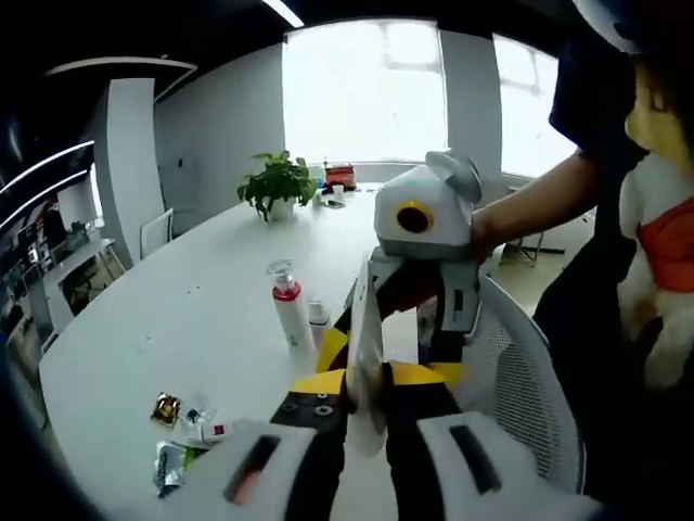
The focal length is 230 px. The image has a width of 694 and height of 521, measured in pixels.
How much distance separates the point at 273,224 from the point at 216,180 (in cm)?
230.8

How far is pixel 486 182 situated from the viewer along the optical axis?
139.5 cm

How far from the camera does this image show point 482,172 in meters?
2.05

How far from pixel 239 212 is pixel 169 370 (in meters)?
1.20

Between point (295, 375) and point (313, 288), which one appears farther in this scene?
point (313, 288)

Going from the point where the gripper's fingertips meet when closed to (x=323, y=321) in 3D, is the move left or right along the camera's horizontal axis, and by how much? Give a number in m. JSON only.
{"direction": "left", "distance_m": 0.038}

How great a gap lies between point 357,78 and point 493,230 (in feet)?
8.40

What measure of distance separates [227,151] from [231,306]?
2738 millimetres

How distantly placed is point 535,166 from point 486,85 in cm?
110.0

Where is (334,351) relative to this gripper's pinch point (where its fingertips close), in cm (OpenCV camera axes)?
(-1.1, 2.3, 4.9)

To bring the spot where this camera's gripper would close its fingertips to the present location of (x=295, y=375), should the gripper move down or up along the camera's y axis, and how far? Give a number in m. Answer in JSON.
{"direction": "down", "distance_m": 0.140}

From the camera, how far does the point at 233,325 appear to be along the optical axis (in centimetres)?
43.6

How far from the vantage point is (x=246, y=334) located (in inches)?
16.27

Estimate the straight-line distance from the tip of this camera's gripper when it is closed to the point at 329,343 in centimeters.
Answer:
6.0

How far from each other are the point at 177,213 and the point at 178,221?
0.15 metres

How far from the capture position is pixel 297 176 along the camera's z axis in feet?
3.21

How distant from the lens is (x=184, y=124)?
2227 mm

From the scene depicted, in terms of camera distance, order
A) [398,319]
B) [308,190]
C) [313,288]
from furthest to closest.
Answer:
[308,190]
[313,288]
[398,319]

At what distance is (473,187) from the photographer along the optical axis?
0.15m

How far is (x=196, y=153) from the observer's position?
7.923 ft

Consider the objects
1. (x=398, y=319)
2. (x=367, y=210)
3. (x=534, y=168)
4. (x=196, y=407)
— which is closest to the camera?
(x=196, y=407)

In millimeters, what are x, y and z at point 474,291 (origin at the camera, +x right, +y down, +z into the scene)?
(92, 24, 151)

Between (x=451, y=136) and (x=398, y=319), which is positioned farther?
(x=451, y=136)

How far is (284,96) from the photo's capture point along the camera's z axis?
2041mm

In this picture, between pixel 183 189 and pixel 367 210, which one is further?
pixel 183 189

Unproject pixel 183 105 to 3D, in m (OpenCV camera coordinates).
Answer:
(-2.474, -2.269, 2.100)

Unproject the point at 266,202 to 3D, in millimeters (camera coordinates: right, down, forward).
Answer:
(-397, -266, 998)
